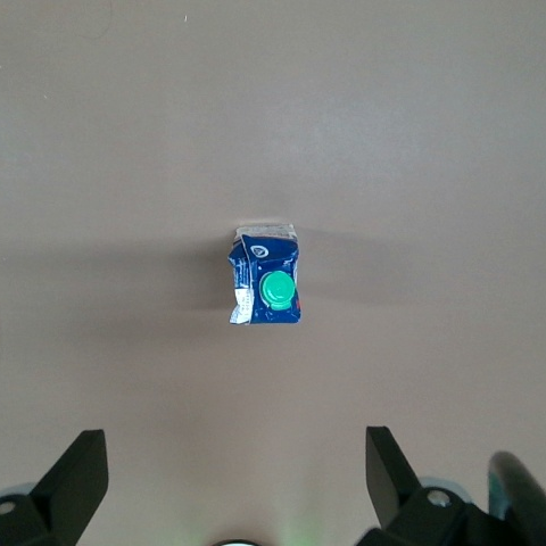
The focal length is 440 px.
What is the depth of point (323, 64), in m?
0.55
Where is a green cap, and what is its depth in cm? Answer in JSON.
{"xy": [276, 284], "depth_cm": 39.7}
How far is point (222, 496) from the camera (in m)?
0.67
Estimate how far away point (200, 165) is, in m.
0.57
